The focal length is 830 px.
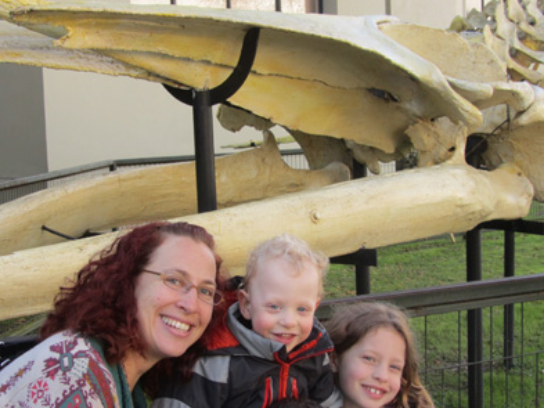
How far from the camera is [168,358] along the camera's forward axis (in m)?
2.12

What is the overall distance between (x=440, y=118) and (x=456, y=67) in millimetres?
279

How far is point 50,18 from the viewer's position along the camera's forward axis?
2.65 metres

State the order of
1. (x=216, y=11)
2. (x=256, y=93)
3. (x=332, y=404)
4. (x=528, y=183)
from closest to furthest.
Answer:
(x=332, y=404), (x=216, y=11), (x=256, y=93), (x=528, y=183)

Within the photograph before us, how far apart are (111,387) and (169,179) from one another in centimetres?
208

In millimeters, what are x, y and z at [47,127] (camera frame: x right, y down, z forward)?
(-2560, -870, 9417)

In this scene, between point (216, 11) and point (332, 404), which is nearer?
point (332, 404)

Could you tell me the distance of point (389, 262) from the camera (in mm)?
9540

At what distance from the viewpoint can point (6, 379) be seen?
1.70 m

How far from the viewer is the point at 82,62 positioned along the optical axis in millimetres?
2981

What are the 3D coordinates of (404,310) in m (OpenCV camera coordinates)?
(0.43, 0.35, 2.70)

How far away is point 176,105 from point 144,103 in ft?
1.56

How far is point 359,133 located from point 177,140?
6.96 m

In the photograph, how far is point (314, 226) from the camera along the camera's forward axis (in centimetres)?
323

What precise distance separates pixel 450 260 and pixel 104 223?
6.60 metres

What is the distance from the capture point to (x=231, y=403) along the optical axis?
2.19 metres

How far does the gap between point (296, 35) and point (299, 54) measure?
0.45 feet

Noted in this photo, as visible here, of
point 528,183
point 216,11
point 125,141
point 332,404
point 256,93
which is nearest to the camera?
point 332,404

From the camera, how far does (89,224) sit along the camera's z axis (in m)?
3.53

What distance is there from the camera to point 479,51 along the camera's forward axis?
4.02 metres

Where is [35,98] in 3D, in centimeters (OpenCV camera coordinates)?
(-272, -121, 948)

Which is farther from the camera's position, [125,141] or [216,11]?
[125,141]

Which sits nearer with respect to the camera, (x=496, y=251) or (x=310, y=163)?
(x=310, y=163)
